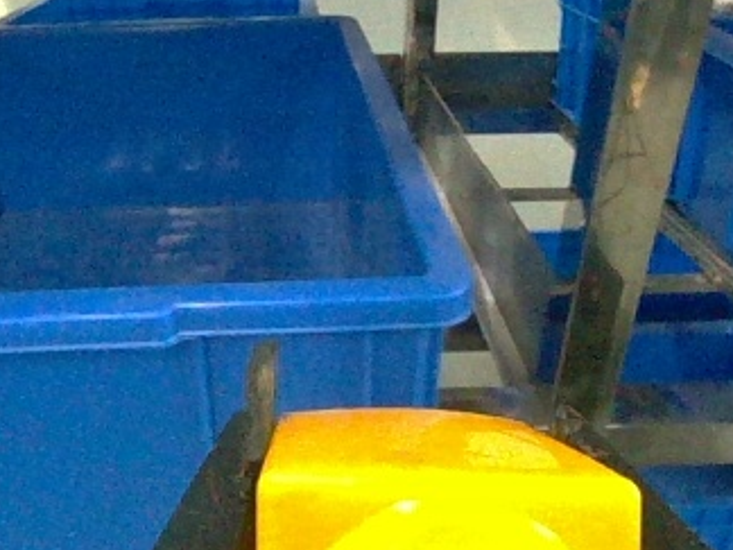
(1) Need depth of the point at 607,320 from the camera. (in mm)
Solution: 518
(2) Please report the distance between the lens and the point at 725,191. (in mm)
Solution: 754
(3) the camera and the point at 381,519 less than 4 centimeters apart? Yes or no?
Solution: No
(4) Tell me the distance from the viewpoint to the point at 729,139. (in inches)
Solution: 29.0
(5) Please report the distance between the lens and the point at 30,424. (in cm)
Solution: 36.6
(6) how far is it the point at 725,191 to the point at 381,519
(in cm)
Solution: 74.5
